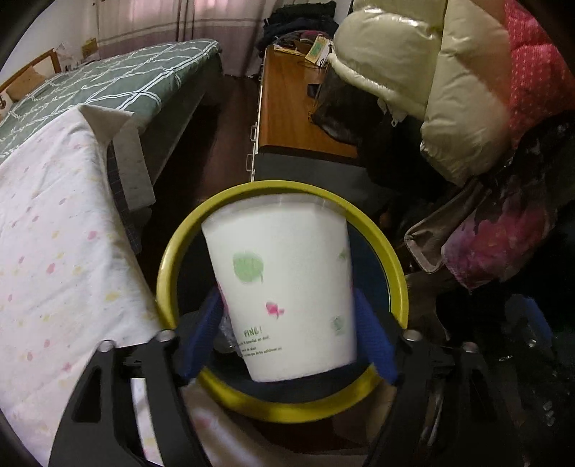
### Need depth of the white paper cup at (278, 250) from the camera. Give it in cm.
9.2

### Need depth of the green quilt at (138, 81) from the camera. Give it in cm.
64.4

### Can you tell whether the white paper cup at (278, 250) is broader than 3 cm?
Yes

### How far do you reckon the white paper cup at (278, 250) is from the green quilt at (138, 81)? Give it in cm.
111.1

